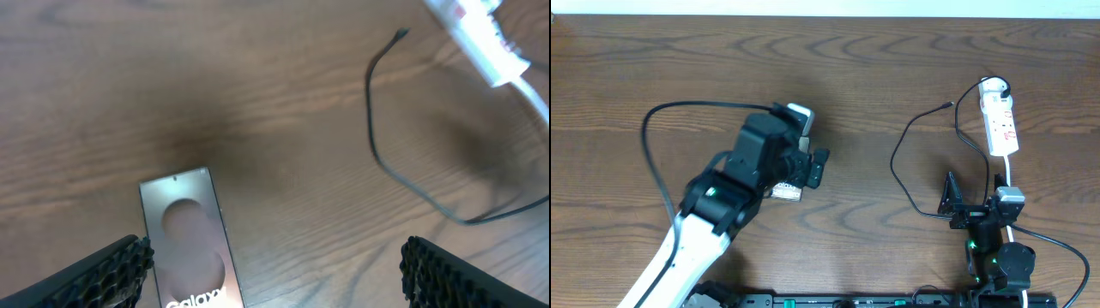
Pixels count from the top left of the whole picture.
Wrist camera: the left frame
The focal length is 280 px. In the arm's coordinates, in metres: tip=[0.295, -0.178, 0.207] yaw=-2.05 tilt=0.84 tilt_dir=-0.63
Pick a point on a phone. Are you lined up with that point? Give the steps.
Phone: at (187, 240)
Spot straight below the gripper: (242, 259)
Offset right in the image ≈ -0.057 m
Offset up in the image ≈ 0.019 m
Image right, in the arm's axes = (cos(yaw), sin(yaw)) = (cos(-2.05), sin(-2.05)) = (-0.461, -0.887)
Image up, in the arm's axes = (-sin(yaw), cos(yaw)) = (0.887, -0.461)
Move = offset right × image right + offset up × image up = -0.057 × (-0.461, -0.887) + 0.019 × (0.887, -0.461) = (0.043, 0.042) m
Target = tip + move = (0.295, -0.178) + (0.043, 0.042) = (0.338, -0.136) m
Length of the move = √(0.043² + 0.042²) = 0.060 m
Lined up (within 0.02 m)? 0.060 ≥ 0.02, so no
